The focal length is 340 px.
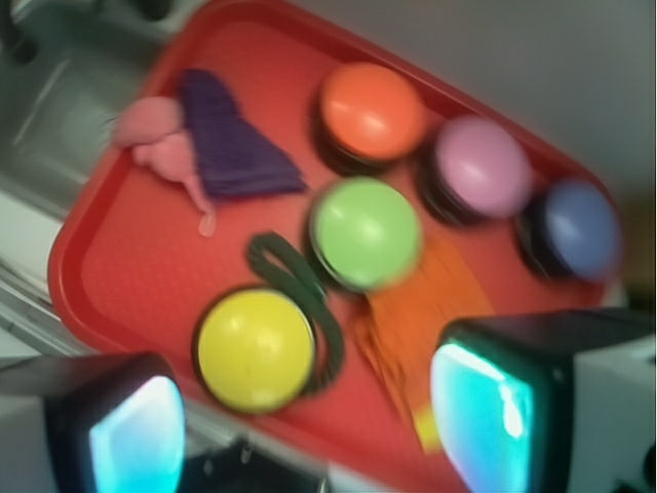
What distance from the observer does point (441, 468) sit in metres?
0.266

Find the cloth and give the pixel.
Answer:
[231, 145]

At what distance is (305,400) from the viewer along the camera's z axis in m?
0.260

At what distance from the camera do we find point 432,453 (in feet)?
0.873
